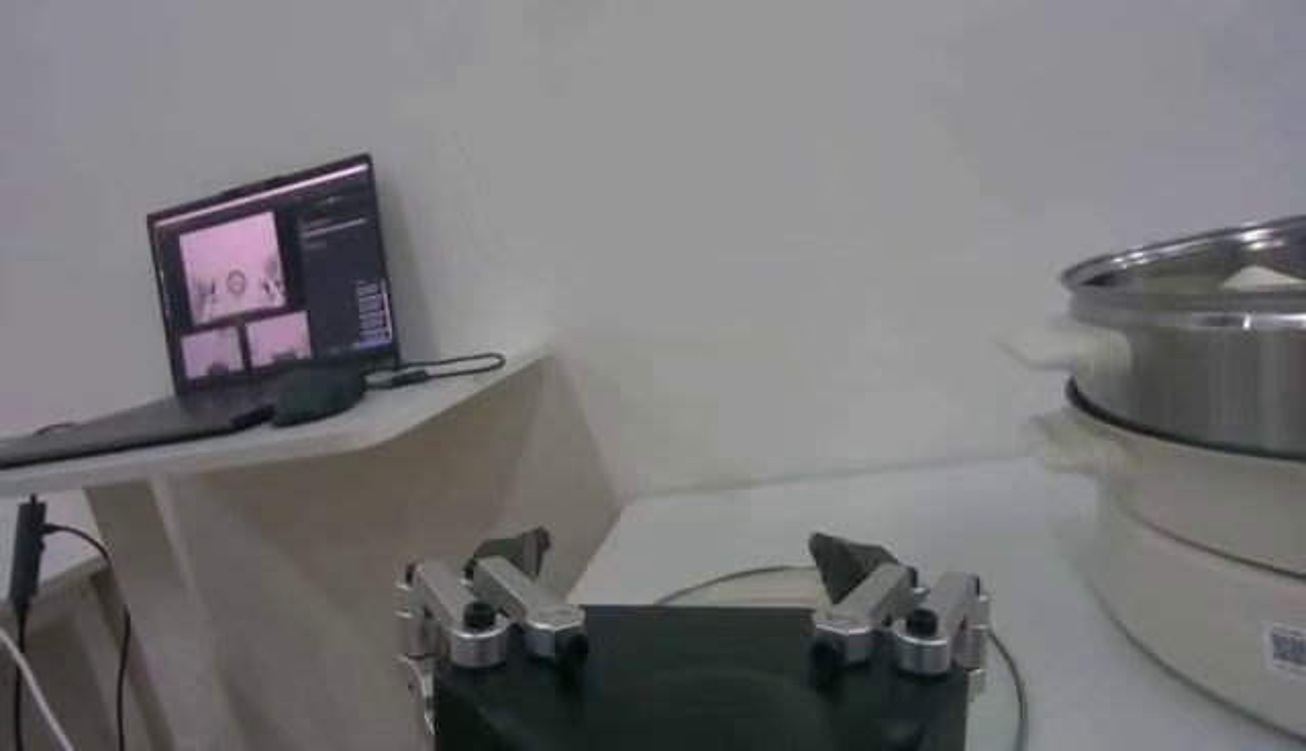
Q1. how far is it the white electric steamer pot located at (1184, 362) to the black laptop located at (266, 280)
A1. 92.2 centimetres

